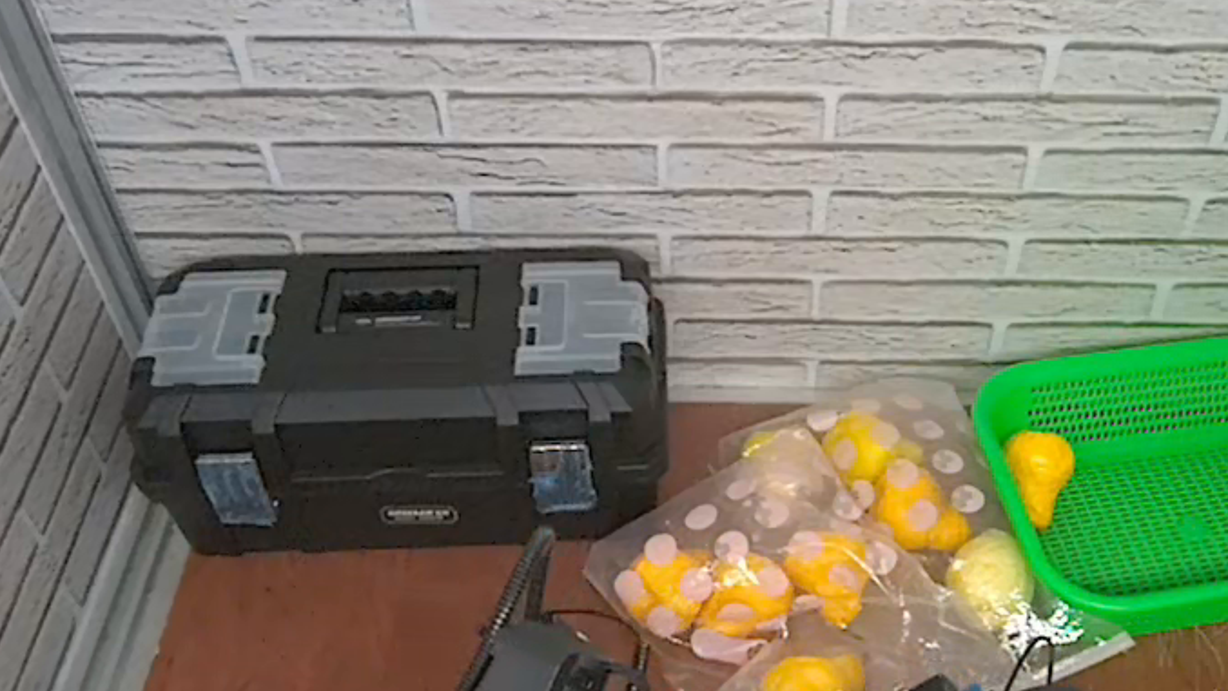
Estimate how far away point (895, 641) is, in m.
1.041
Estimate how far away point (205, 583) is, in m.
1.099
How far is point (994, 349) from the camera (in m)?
1.232
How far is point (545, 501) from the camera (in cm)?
104.6
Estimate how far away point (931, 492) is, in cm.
107.7
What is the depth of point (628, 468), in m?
1.027
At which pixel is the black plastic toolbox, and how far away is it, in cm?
(403, 398), 98.4 cm
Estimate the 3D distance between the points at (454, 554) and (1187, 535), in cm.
62.2
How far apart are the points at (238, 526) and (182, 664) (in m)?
0.119
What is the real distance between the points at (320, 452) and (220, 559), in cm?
16.4
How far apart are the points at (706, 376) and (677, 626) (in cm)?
32.9
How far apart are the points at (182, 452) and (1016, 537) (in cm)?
64.1
